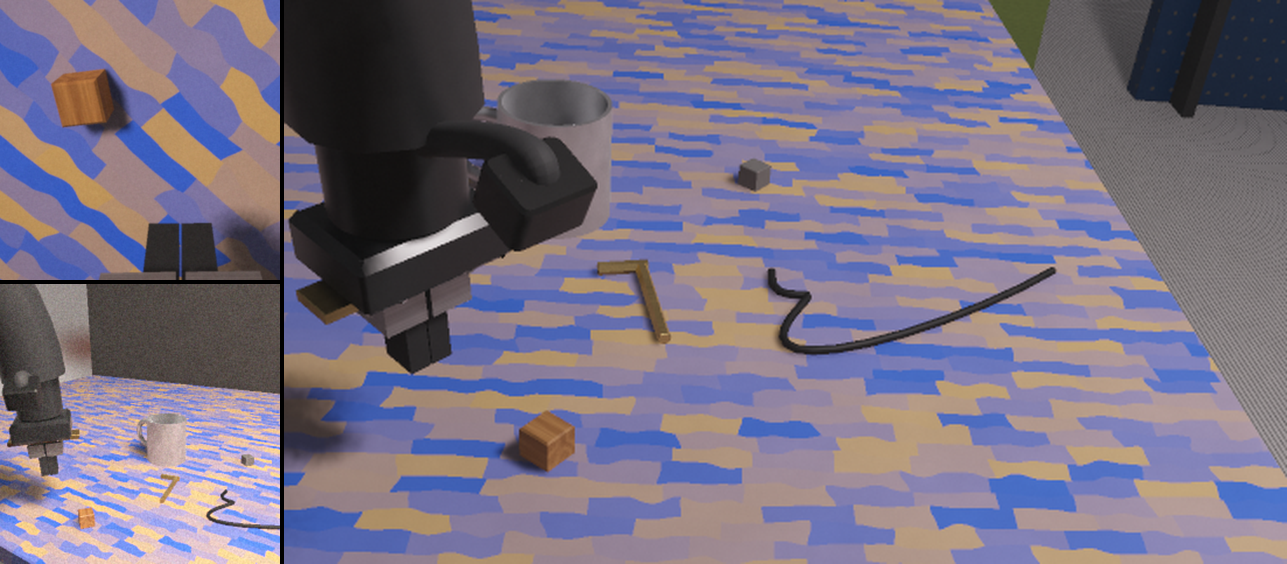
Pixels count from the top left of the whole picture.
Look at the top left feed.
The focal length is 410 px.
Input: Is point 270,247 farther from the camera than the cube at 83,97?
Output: Yes
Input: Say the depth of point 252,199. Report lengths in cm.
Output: Estimated at 20.6 cm.
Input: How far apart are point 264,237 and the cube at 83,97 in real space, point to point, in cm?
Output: The distance is about 12.0 cm.
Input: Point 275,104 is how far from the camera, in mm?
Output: Somewhere near 185 mm.
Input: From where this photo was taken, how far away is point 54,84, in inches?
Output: Roughly 6.9 in.
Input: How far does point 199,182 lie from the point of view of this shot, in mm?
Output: Roughly 206 mm.
